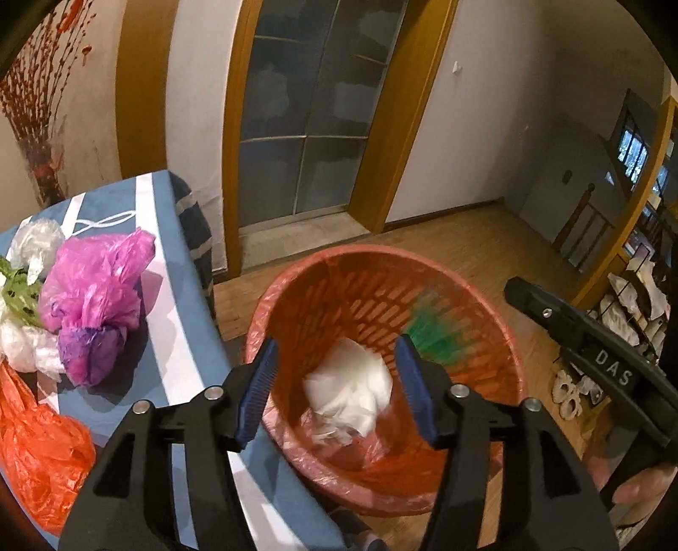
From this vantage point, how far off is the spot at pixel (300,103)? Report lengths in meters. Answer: 1.086 m from the camera.
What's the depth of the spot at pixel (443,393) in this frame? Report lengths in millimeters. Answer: Approximately 76 mm.
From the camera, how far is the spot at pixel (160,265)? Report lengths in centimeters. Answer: The depth is 20.8 cm.
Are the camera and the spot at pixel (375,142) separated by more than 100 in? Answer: No.
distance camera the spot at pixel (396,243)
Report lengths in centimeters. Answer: Around 172.7 cm.
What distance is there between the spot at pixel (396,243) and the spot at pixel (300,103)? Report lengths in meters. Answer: About 1.072 m, straight-line.
